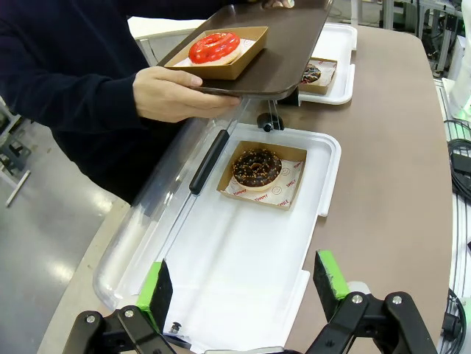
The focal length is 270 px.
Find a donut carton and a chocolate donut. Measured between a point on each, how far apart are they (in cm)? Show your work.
Donut carton: pixel (278, 195), depth ≈ 48.1 cm
Chocolate donut: pixel (257, 167), depth ≈ 49.7 cm
Offset in the image plane ≈ 6.3 cm
Depth offset = 49.7 - 48.1 = 1.6 cm
Distance = √(offset in the image plane² + depth offset²) = √(6.3² + 1.6²) = 6.5 cm
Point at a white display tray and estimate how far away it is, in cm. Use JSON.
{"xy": [234, 254], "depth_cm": 43.8}
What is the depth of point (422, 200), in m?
0.413
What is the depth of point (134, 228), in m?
0.317
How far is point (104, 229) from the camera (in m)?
1.681
